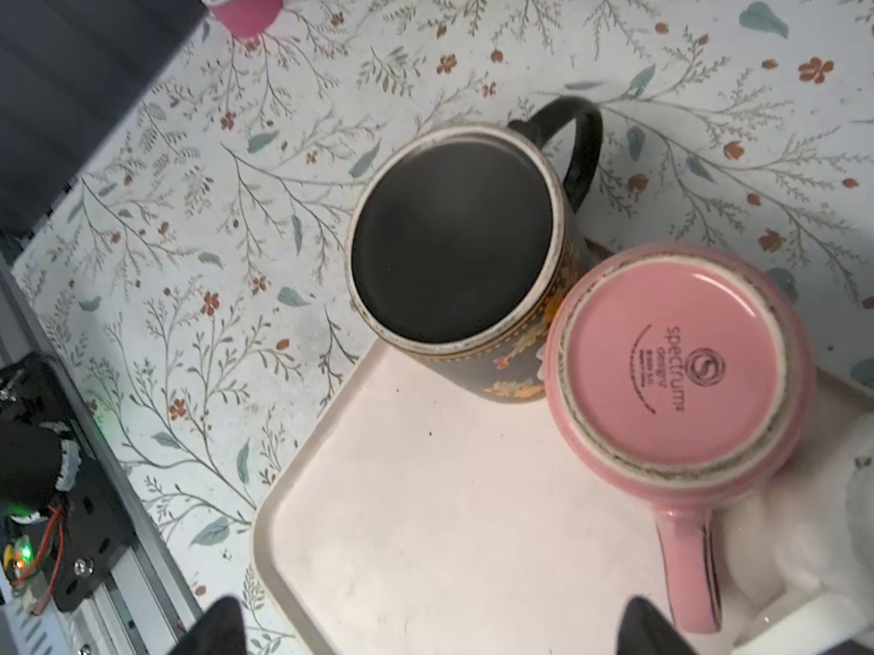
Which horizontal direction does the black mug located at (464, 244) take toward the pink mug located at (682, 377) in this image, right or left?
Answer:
right
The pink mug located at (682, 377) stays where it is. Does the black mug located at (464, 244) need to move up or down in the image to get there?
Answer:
down
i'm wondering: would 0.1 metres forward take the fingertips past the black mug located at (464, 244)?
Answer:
no
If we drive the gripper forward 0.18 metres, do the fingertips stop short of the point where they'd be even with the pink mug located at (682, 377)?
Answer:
no
